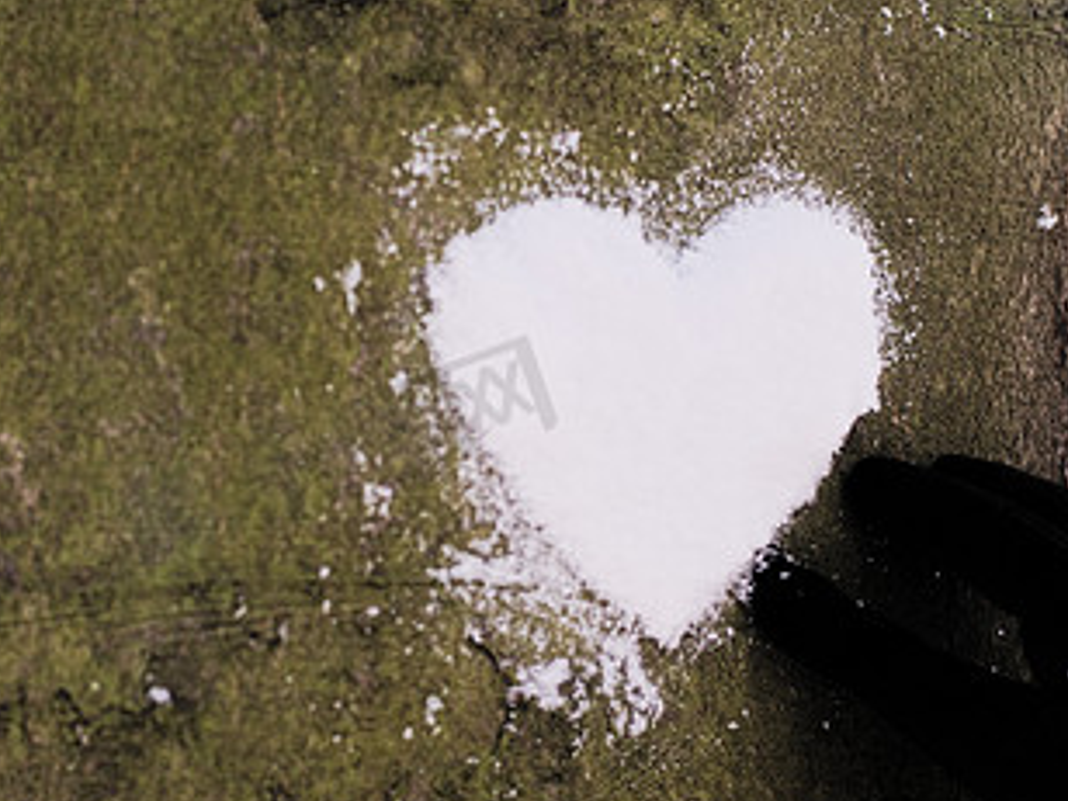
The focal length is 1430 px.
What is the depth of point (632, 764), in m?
0.35
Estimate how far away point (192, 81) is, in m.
0.34
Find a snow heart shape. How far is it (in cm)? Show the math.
Pixel: (660, 383)
Endpoints: (435, 355), (875, 403)
Size in the image = sqrt((875 - 435)^2 + (403 - 355)^2) = 443 px
Actual size: about 10.7 cm
Depth = focal length * actual size / size in the image = 1430 * 10.7 / 443 = 34.5 cm
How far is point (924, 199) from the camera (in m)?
0.37
